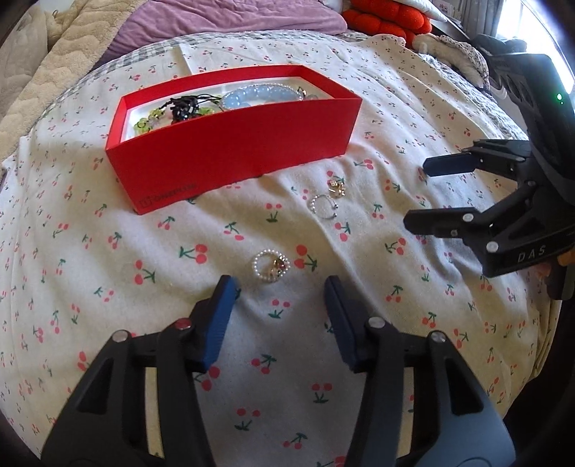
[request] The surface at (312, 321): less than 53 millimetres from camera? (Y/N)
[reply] N.
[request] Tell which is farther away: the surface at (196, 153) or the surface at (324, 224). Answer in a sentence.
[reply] Comparing the surface at (196, 153) with the surface at (324, 224), the object at greater depth is the surface at (324, 224).
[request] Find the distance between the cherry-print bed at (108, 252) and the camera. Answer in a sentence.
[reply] The cherry-print bed at (108, 252) has a depth from the camera of 109 millimetres.
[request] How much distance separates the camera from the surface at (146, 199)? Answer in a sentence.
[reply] The camera sees the surface at (146, 199) at a depth of 124 millimetres.
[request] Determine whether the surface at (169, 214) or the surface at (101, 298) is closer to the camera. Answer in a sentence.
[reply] Between the surface at (169, 214) and the surface at (101, 298), the one more in the foreground is the surface at (101, 298).
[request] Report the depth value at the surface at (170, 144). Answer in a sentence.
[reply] Measured from the camera, the surface at (170, 144) is 106 millimetres away.
